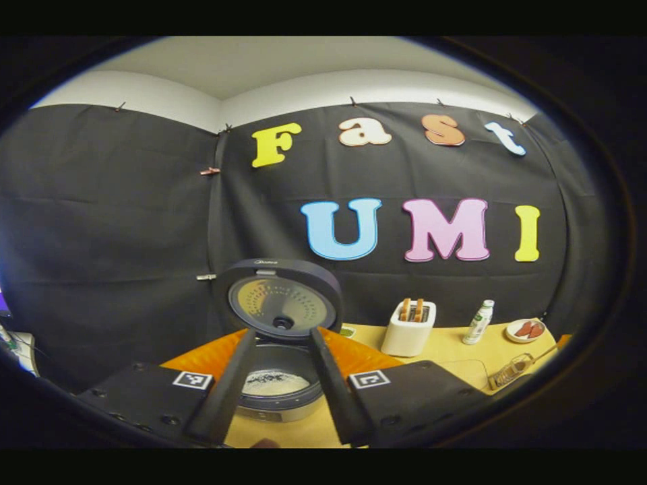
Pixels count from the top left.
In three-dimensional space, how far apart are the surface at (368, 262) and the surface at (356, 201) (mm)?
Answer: Roughly 289 millimeters.
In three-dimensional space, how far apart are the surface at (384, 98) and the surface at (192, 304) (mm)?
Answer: Roughly 1609 millimeters.
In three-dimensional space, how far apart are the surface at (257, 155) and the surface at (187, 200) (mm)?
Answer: Roughly 468 millimeters.
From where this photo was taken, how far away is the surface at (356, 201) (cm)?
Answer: Roughly 86.5 centimeters.
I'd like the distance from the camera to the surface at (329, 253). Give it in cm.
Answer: Roughly 91.2 centimeters.
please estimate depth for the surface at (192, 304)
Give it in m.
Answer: Roughly 0.969 meters.
